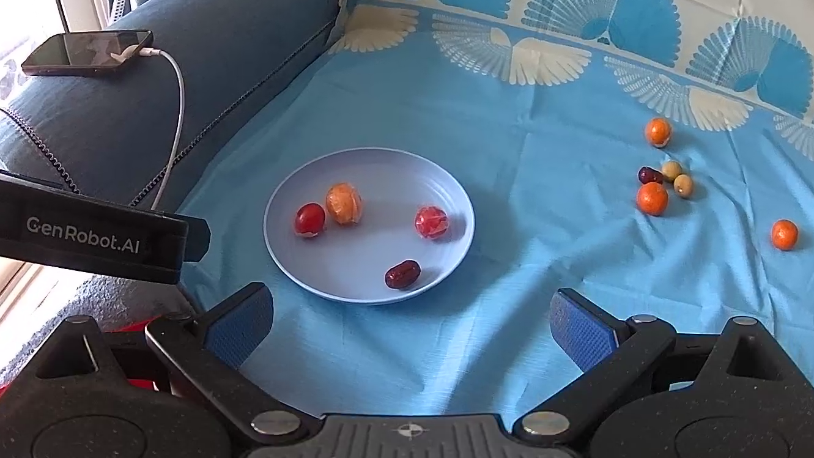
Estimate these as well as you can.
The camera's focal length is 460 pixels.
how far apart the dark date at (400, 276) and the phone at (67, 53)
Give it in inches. Somewhere around 16.7 in.
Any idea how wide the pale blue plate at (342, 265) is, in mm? Roughly 198 mm.
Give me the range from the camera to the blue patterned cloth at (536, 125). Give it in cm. Depth: 58.0 cm.
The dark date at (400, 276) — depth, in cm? I'd say 38.3 cm.
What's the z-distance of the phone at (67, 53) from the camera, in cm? Close to 37.8 cm.
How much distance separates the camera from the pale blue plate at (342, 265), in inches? That's 15.9 in.
